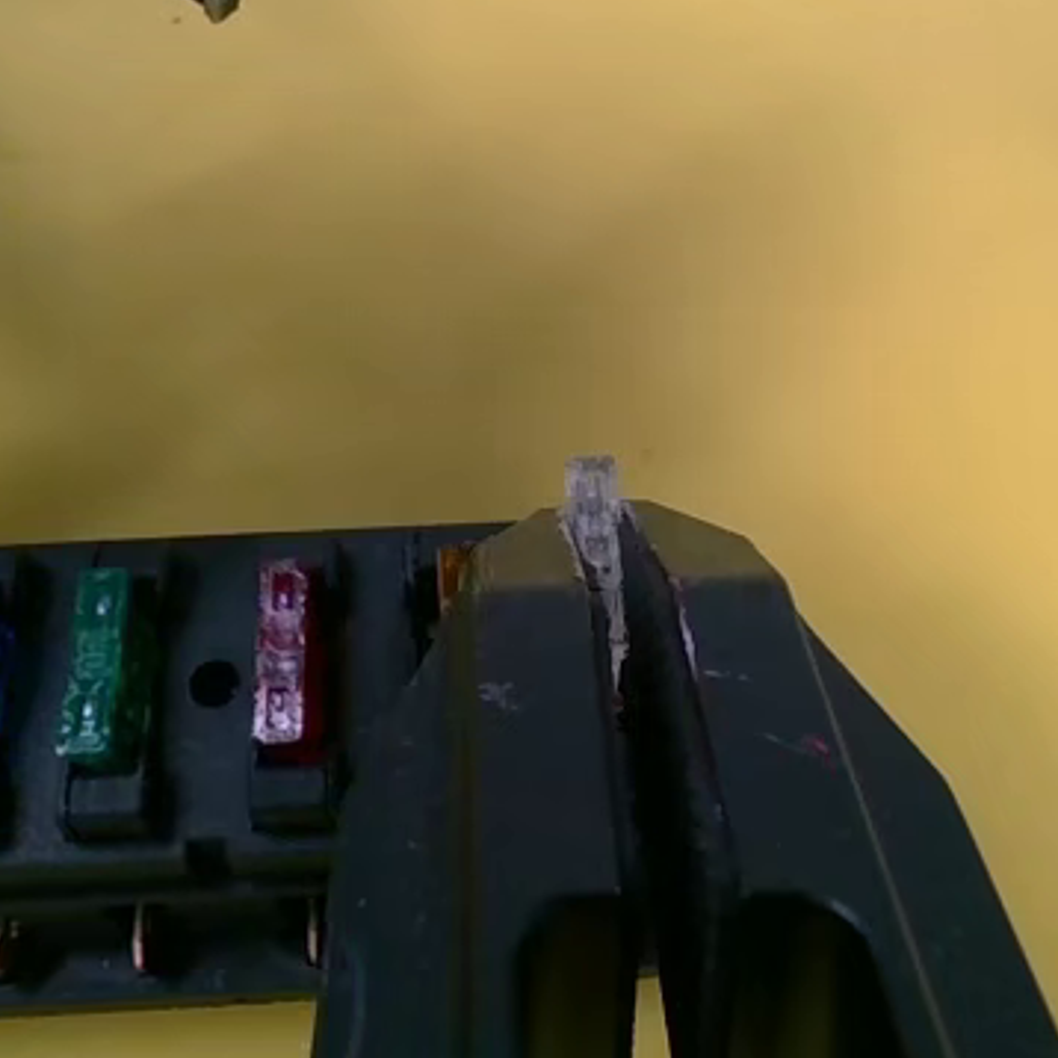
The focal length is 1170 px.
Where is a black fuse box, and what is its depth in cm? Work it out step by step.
Position in the image: (31, 885)
Edge pixels: (103, 545), (124, 1005)
Span in pixels = sqrt((124 - 103)^2 + (1005 - 545)^2) = 460 px
Actual span: about 4.8 cm
Distance = focal length * actual span / span in pixels = 1170 * 4.8 / 460 = 12.2 cm
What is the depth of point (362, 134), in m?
0.199
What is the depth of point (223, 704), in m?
0.121
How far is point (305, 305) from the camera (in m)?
0.179
